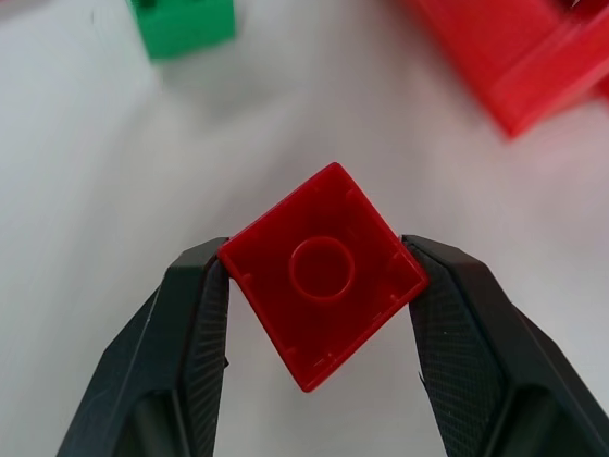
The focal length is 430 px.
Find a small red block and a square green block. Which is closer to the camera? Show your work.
Small red block: pixel (322, 270), depth ≈ 9.0 cm
Square green block: pixel (179, 0), depth ≈ 14.3 cm
Comparison: 9.0 < 14.3
Closer: small red block
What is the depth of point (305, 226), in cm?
9.1
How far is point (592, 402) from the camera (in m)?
0.060
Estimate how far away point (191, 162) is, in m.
0.146
